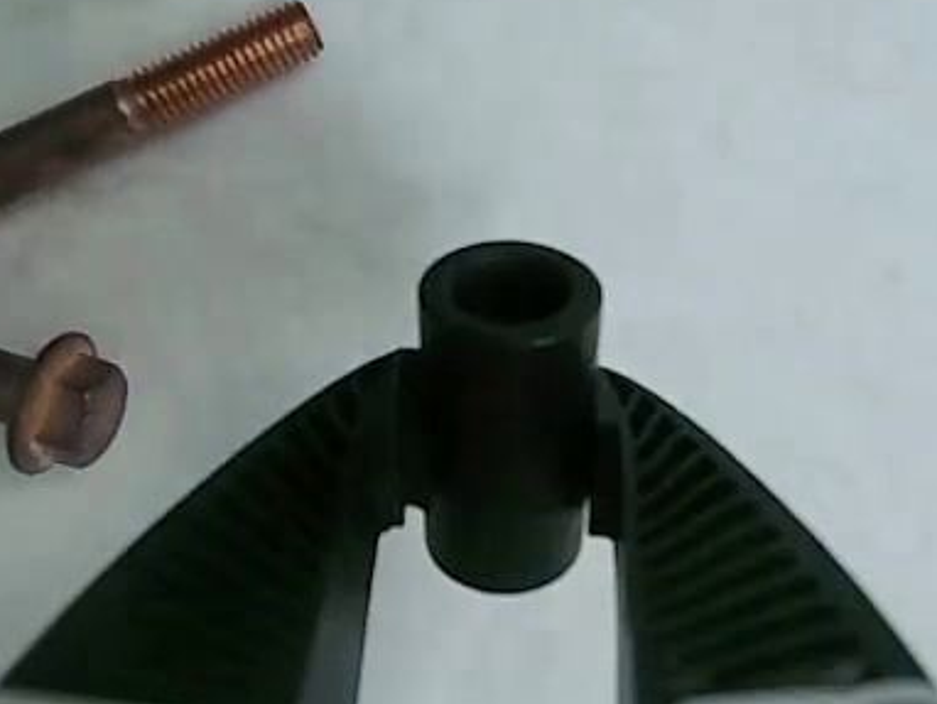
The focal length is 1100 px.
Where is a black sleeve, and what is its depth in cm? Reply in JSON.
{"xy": [513, 347], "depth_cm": 11.6}
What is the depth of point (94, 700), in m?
0.079
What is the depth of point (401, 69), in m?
0.169
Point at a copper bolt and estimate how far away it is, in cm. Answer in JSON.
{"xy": [79, 128], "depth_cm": 15.9}
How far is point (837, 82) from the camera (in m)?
0.171
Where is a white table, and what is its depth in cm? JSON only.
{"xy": [913, 20], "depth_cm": 17.1}
